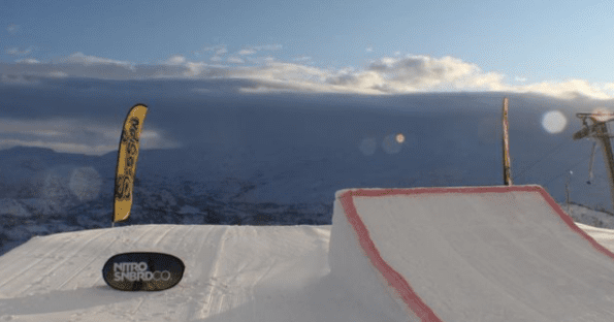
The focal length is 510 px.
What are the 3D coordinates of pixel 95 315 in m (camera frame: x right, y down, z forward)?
(-3.08, 2.23, 7.52)

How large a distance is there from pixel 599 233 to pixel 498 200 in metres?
6.32

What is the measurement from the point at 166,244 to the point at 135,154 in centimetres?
259

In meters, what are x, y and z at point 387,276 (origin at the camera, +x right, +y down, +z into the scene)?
(1.16, 1.65, 7.51)

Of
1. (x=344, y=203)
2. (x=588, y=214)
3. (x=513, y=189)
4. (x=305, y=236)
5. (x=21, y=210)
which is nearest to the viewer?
(x=344, y=203)

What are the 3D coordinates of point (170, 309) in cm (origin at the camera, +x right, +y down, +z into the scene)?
(-213, 229, 807)

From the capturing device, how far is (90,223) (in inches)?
2981

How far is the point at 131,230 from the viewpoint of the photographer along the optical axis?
14917 mm

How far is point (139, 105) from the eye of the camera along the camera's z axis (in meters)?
12.3

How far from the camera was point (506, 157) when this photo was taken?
47.5 ft

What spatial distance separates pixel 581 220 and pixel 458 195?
45679mm

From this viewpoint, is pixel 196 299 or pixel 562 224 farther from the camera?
pixel 562 224

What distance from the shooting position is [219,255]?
1207 cm

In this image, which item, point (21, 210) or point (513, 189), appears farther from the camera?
point (21, 210)

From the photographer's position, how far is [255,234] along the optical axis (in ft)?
48.0

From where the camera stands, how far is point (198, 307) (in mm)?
8210

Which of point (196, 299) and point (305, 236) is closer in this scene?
point (196, 299)

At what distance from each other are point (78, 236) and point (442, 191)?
9.77 m

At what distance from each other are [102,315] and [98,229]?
8576 millimetres

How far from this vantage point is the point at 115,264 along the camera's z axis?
9.07 metres

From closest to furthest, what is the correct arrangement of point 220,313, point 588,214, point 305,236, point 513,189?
1. point 220,313
2. point 513,189
3. point 305,236
4. point 588,214

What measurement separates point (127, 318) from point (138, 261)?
70.8 inches

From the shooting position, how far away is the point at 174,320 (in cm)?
743
